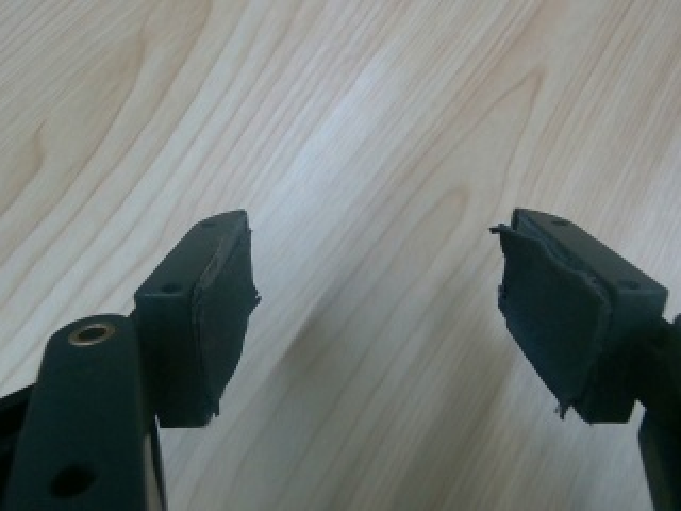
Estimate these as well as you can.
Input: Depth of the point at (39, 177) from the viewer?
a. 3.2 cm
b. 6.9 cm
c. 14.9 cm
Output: c
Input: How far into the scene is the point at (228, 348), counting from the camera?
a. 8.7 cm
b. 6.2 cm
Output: a
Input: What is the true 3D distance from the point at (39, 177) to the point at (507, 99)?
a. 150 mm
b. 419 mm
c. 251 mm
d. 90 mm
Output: a
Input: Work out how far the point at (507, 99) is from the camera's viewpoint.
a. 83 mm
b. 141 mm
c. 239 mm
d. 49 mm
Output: b
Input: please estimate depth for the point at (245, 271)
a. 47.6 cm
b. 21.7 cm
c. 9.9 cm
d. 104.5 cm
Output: c
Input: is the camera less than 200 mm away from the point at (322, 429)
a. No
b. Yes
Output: b
